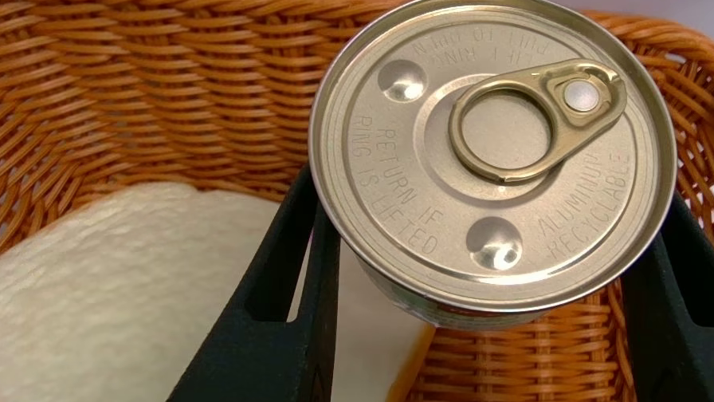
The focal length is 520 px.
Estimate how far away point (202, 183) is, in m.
0.224
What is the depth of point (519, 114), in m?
0.098
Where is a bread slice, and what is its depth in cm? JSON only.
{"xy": [120, 284], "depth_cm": 15.3}
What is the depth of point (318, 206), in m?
0.105
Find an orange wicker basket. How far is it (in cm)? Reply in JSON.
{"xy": [106, 80], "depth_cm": 19.5}
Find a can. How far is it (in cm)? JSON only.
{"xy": [492, 135], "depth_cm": 9.6}
